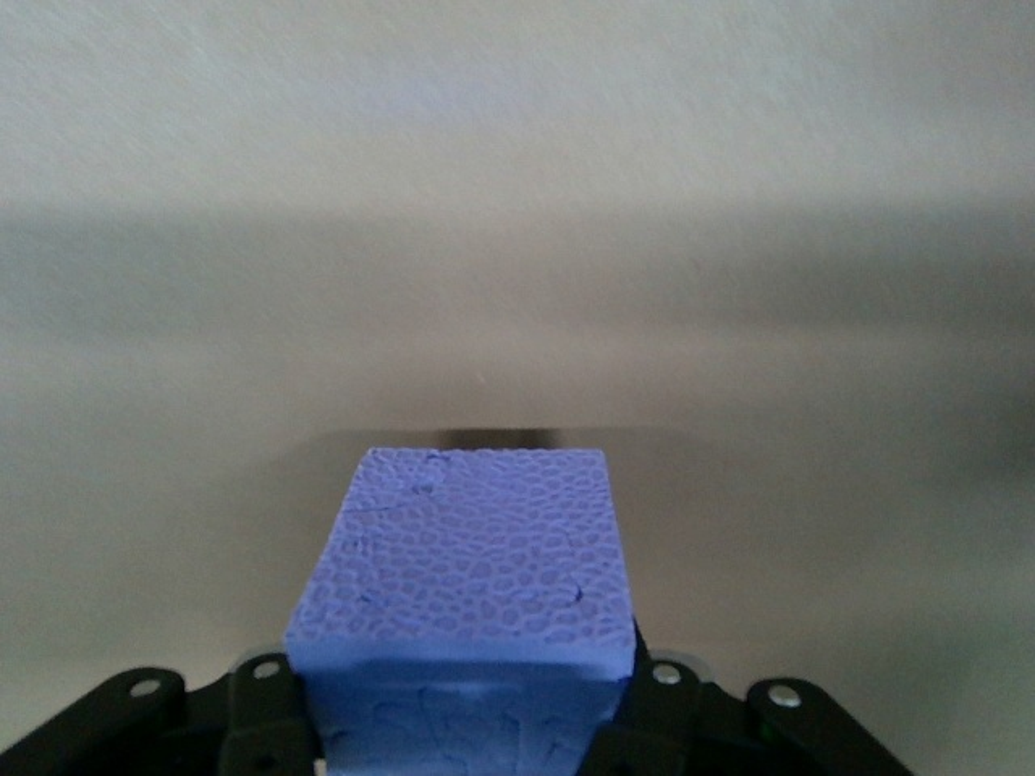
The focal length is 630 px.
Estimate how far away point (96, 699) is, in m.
0.103
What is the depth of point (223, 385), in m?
0.170
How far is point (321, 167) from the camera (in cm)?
15.0
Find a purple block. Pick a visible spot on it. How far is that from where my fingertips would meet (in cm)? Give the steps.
Where the fingertips would meet: at (483, 631), depth ≈ 16.4 cm
Purple block: at (461, 639), depth ≈ 10.1 cm
Ahead = object depth - fingertip depth = 10.1 - 16.4 = -6.3 cm
Right of the fingertips ≈ 0.0 cm
Down from the fingertips ≈ -2.3 cm
Distance = √(ahead² + right² + down²) = √((-6.3)² + 0.0² + (-2.3)²) = 6.7 cm
